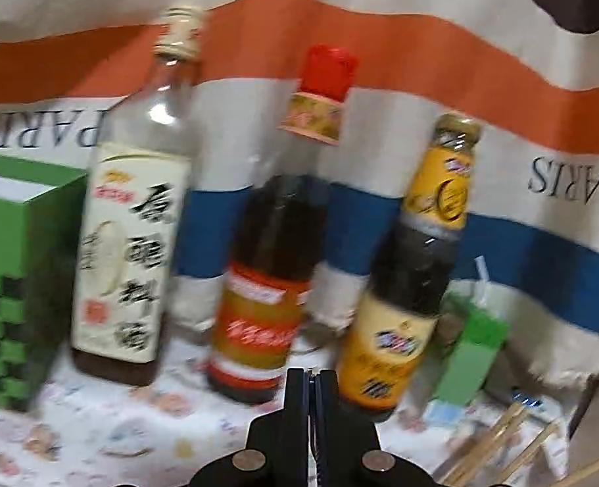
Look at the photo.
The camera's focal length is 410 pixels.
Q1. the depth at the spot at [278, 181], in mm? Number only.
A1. 259

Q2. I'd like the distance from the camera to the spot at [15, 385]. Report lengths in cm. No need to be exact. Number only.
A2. 18

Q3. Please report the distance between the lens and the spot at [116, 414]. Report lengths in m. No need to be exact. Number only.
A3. 0.23

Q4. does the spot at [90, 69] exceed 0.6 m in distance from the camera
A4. Nope

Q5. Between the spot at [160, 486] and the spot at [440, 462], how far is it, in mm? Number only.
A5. 242

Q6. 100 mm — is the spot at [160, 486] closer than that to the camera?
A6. Nope

